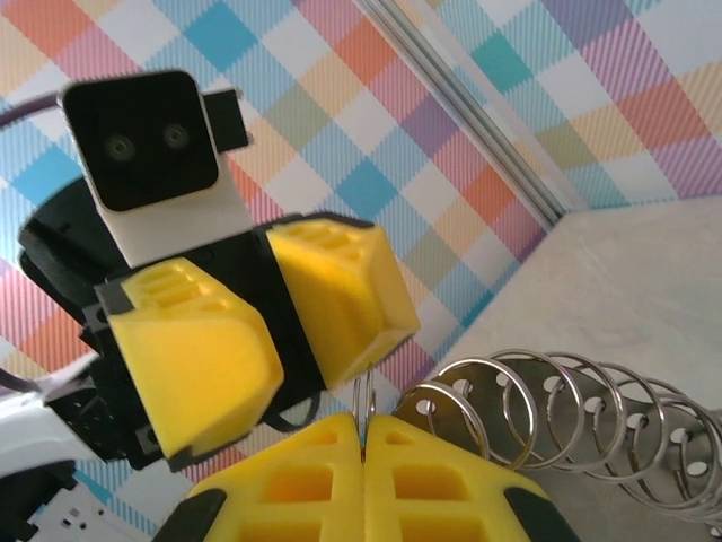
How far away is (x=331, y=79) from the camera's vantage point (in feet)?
2.538

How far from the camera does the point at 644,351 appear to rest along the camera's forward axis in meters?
0.477

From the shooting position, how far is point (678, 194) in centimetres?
64.1

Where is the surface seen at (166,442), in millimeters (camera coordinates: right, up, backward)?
(-40, -36, -94)

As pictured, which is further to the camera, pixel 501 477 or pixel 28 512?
pixel 28 512

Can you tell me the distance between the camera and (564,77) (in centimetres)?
63.5

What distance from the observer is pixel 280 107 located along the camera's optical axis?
0.752 meters

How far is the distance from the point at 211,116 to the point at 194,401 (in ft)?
0.371

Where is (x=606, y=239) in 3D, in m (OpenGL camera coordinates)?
(0.386, 0.050, -0.678)

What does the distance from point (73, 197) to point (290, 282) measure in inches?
5.44

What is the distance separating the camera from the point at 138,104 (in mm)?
147

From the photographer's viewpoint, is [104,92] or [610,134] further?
[610,134]

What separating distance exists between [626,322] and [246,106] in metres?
0.643

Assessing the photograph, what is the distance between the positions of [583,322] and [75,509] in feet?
2.005

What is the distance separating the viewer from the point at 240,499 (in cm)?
6.2

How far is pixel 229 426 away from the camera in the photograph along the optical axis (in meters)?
0.093

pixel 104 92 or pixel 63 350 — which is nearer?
pixel 104 92

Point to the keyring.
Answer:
(575,418)
